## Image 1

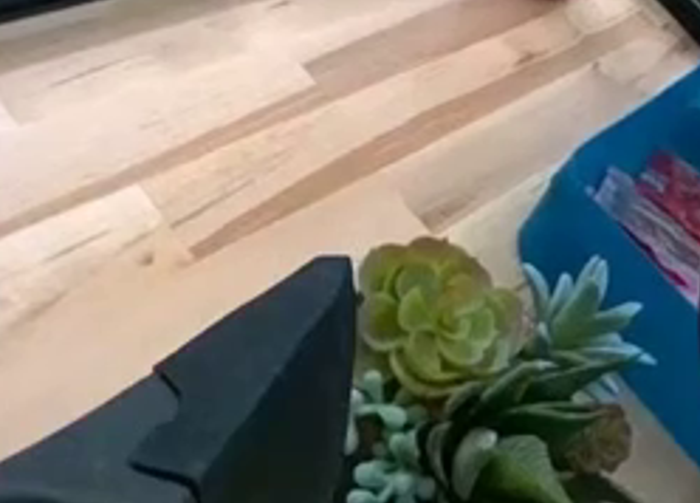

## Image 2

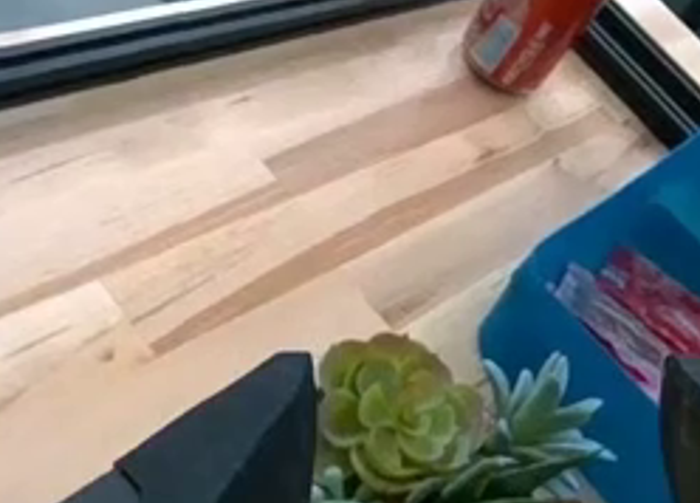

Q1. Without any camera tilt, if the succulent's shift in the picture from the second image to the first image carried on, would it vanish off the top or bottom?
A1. top

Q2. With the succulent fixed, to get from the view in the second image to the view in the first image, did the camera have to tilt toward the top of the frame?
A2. no

